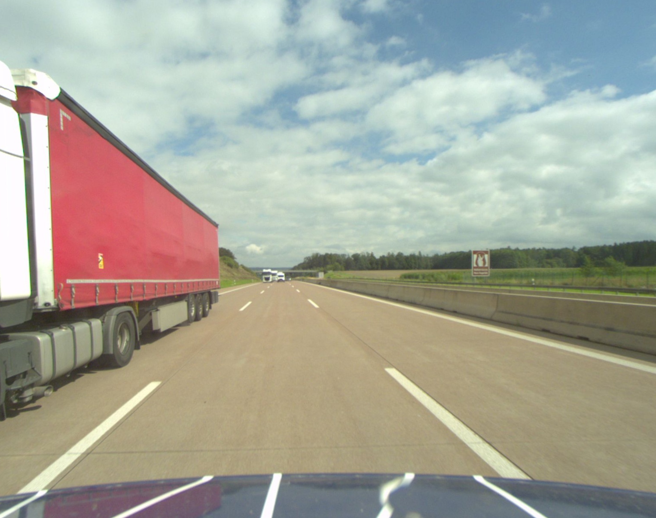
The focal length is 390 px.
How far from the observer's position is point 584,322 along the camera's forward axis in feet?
29.3

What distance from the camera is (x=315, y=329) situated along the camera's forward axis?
11.7 m

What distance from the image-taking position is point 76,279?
4.95 m

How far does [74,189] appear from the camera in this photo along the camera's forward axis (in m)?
5.04

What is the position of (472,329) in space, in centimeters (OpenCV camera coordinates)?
(388, 198, 1132)

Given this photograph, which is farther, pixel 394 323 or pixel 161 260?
pixel 394 323

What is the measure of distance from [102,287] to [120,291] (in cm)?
77

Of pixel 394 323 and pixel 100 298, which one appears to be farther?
pixel 394 323

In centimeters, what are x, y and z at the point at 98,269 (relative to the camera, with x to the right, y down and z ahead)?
(-353, 17, 556)

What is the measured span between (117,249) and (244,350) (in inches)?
140

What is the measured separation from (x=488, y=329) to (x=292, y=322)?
598cm

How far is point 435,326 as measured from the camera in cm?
1193

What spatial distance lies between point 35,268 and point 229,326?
8.71 metres

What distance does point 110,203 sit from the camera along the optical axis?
6219 mm

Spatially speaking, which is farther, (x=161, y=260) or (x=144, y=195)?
(x=161, y=260)

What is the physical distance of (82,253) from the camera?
199 inches

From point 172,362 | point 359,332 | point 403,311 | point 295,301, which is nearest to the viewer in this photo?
point 172,362

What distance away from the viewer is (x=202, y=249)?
13606mm

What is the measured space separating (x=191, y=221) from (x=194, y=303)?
2684mm

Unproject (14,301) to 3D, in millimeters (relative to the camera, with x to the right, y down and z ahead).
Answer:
(-3351, 447, 3747)

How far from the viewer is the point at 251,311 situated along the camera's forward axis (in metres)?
17.4

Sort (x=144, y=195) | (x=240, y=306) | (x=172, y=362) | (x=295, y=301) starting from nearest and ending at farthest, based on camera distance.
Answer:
1. (x=172, y=362)
2. (x=144, y=195)
3. (x=240, y=306)
4. (x=295, y=301)

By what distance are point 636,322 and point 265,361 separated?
680 centimetres
